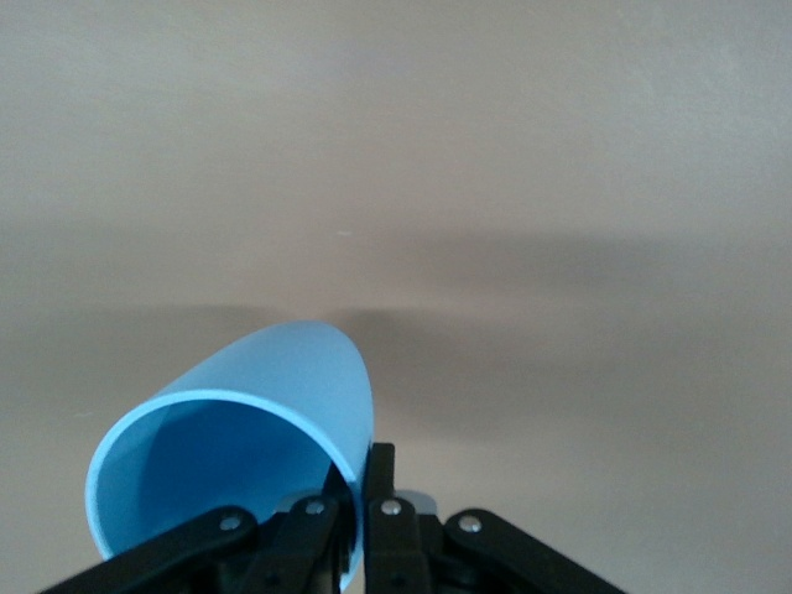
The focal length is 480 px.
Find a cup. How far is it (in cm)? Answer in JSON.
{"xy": [236, 446], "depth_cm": 19.4}
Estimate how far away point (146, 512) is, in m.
0.148
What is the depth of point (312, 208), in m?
0.265
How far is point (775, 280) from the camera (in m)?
0.287
